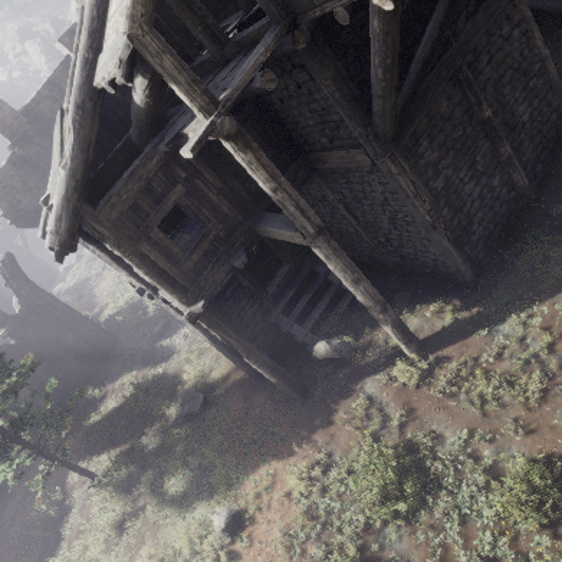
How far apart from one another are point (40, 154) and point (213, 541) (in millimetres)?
19091

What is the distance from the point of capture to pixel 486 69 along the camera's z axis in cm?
1030

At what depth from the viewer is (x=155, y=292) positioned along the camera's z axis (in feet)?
40.8

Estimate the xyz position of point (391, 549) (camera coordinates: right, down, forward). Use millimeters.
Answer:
(2100, 5099, 8566)

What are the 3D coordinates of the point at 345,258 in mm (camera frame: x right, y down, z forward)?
(1333, -466, 9459)

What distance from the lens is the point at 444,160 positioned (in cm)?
1011

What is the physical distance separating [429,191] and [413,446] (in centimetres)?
550

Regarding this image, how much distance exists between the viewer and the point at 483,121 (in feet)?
34.3

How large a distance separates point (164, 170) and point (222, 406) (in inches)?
331

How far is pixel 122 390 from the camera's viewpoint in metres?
21.0

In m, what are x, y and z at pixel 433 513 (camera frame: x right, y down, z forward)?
(2.86, 4.38, 8.50)

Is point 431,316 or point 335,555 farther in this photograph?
point 431,316

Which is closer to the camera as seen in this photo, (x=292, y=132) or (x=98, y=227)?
(x=98, y=227)

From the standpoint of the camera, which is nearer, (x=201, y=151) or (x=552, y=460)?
(x=552, y=460)

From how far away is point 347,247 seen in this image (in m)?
14.9

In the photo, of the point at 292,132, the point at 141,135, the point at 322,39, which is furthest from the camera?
the point at 292,132

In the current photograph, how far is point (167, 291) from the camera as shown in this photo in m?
10.4

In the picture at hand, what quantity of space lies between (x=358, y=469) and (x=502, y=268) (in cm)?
585

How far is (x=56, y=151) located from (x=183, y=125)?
529 cm

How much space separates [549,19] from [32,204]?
74.5 ft

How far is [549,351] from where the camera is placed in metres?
8.94

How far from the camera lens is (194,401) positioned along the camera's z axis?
628 inches

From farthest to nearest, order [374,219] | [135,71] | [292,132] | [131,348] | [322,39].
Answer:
[131,348]
[374,219]
[292,132]
[322,39]
[135,71]
